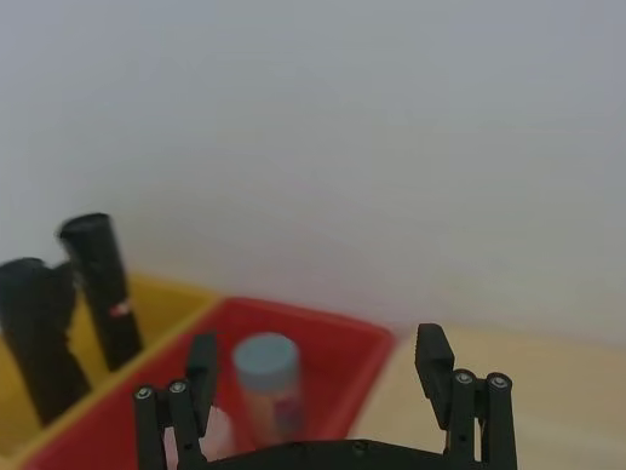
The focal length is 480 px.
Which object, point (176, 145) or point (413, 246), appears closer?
point (413, 246)

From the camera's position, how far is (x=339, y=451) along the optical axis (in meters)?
0.11

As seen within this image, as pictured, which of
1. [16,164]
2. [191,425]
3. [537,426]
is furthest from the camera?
[16,164]

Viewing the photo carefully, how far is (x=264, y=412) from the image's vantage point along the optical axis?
35.4cm

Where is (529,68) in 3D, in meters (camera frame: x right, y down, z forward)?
(0.140, -0.108, 0.311)

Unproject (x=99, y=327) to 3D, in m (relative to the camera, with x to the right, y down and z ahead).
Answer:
(-0.206, 0.090, 0.451)

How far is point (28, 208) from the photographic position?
1.914 feet

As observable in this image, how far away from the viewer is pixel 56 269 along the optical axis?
1.176ft

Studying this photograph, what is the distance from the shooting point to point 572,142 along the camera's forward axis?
0.32 m

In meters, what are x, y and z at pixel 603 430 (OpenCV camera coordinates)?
(0.217, 0.146, 0.359)

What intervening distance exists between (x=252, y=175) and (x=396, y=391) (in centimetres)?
22.4

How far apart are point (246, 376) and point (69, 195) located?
340 millimetres

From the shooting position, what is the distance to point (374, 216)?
0.40 m

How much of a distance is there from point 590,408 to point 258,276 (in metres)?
0.30

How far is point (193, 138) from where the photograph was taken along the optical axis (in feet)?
1.47

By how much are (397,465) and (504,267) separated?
293 millimetres

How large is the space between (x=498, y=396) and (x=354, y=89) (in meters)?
0.27

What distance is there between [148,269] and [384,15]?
1.230 ft

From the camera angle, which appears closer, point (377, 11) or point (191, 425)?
point (191, 425)

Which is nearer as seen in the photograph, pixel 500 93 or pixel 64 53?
pixel 500 93

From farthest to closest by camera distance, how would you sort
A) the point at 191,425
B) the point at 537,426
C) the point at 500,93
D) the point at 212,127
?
the point at 212,127, the point at 537,426, the point at 500,93, the point at 191,425

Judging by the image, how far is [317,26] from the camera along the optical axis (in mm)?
356

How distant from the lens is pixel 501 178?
344mm
